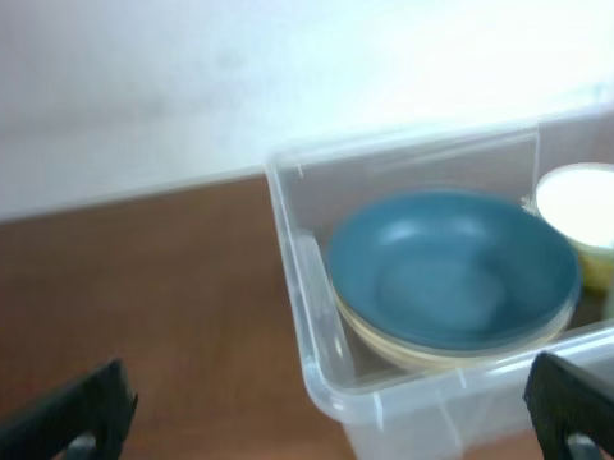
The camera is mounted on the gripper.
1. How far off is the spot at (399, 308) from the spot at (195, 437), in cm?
19.8
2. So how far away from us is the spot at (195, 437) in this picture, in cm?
33.6
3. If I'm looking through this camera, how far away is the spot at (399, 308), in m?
0.362
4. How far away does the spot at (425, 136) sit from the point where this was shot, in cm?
41.1
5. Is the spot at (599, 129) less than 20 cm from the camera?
nope
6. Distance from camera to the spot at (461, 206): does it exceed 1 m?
nope
